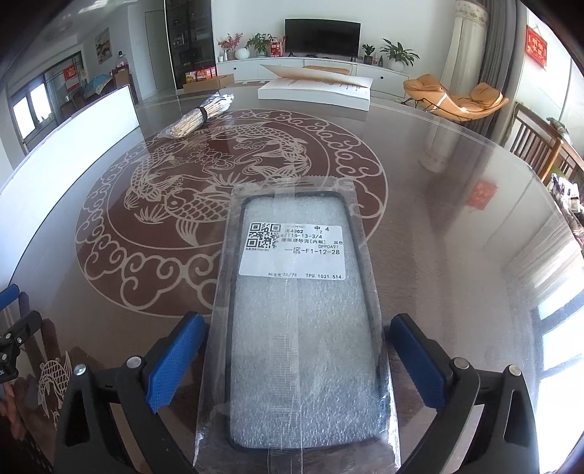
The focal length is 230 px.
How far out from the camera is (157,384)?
2.25 inches

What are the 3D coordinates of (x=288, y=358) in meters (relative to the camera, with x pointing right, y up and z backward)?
(-0.003, -0.049, -0.093)

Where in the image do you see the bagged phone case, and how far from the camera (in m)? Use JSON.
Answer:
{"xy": [302, 328], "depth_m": 0.103}

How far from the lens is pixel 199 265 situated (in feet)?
0.450

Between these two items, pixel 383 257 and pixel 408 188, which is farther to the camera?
pixel 408 188

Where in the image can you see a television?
(323, 35)

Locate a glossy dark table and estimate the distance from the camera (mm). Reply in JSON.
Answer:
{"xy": [456, 226], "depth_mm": 161}

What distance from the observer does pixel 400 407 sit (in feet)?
0.282

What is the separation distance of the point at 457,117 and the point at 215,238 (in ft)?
6.794

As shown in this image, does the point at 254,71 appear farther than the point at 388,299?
Yes

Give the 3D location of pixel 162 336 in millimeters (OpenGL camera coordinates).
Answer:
(-77, -50, -108)

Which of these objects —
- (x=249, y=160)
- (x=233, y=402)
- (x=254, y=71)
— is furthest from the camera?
(x=254, y=71)

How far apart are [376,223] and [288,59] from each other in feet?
9.384

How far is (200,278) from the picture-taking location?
0.131 m

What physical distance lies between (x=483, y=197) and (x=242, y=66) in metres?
3.119

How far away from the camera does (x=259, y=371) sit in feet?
0.292

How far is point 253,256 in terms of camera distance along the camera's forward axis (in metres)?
0.131

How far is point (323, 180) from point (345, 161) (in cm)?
4.7

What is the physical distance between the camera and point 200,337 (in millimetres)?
100

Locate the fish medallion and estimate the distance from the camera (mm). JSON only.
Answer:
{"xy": [218, 197], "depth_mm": 176}

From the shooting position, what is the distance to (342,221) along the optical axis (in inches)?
5.97
